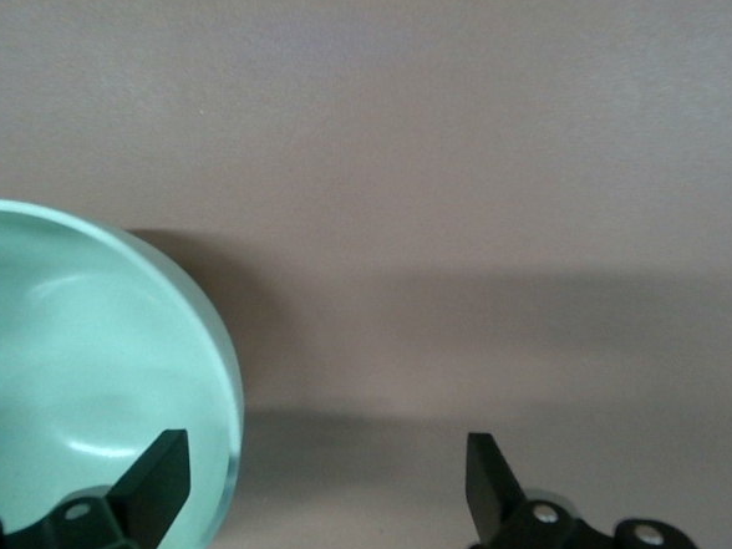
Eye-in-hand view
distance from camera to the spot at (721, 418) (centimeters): 20.4
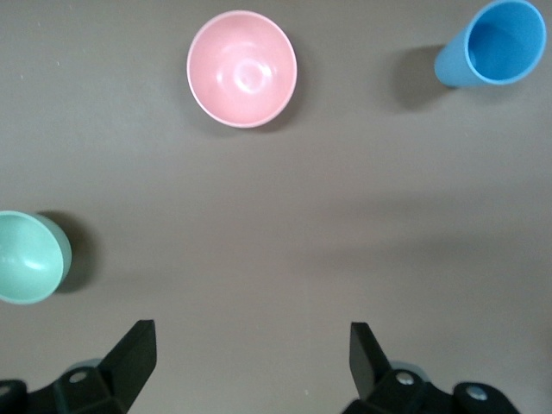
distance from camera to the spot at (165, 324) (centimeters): 54.3
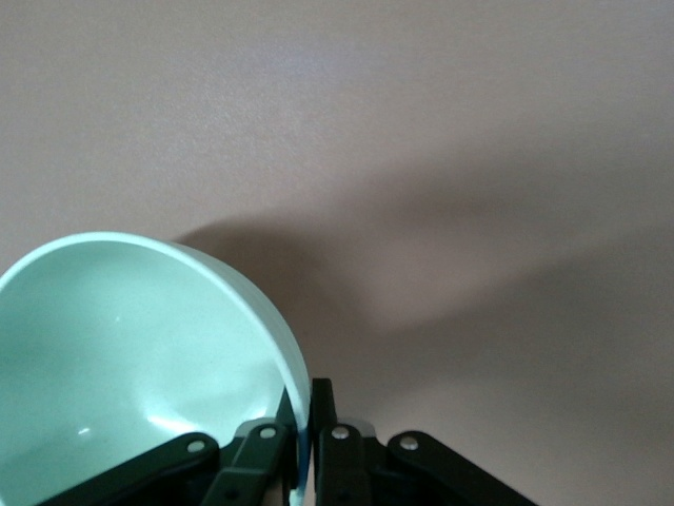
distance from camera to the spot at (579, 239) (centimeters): 18.5
